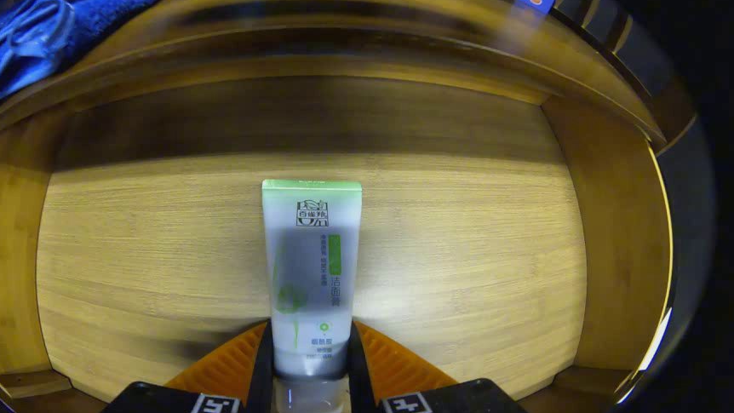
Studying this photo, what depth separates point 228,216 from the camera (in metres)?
0.146

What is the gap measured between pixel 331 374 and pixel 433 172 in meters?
0.147

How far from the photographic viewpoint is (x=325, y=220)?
11.1cm

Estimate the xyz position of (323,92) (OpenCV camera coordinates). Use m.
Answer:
(-0.026, -0.090, 0.176)

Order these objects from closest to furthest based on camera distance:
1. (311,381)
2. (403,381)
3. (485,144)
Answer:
(403,381), (311,381), (485,144)

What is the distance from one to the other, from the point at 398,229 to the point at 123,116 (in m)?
0.230

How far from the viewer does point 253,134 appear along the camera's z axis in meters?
0.159

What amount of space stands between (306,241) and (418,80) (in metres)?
0.164

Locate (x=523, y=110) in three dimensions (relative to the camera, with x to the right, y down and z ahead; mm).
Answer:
(147, -99, 212)

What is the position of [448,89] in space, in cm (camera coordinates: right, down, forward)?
(6.8, -10.5, 19.8)

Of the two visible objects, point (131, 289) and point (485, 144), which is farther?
point (485, 144)

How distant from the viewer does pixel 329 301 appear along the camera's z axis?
114mm

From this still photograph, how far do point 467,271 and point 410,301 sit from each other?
43 millimetres

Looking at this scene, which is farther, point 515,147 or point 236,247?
point 515,147

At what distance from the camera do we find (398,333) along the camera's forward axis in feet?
0.485

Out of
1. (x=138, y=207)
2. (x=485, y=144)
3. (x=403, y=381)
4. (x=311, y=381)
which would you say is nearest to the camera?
(x=403, y=381)

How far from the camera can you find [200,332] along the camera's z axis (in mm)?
125

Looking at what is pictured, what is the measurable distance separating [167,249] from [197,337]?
0.212ft

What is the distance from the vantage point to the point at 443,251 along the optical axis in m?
0.165

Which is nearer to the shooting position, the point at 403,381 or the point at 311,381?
the point at 403,381

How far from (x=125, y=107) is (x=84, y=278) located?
159mm

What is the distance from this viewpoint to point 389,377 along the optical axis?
0.087 m

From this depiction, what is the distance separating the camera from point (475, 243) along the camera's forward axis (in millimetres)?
170
